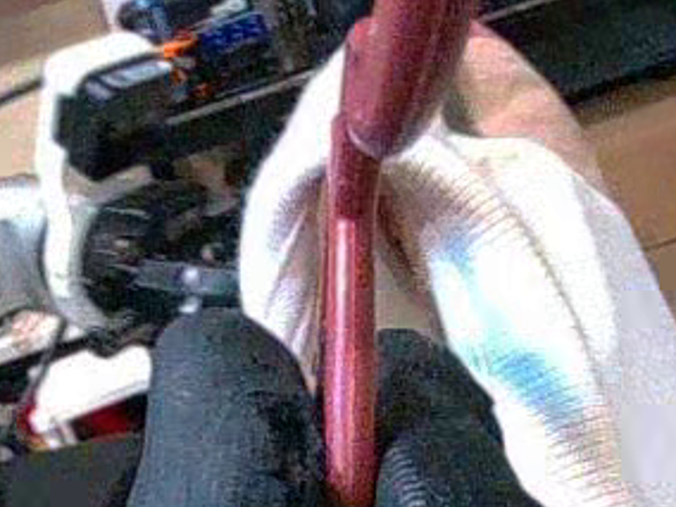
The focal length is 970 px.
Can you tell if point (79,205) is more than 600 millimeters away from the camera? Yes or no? no
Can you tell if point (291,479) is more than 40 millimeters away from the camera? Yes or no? yes
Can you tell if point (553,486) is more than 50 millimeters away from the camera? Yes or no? yes
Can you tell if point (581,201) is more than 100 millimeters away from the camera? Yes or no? yes
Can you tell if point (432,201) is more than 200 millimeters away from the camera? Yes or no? no
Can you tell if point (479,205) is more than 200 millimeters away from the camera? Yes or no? no
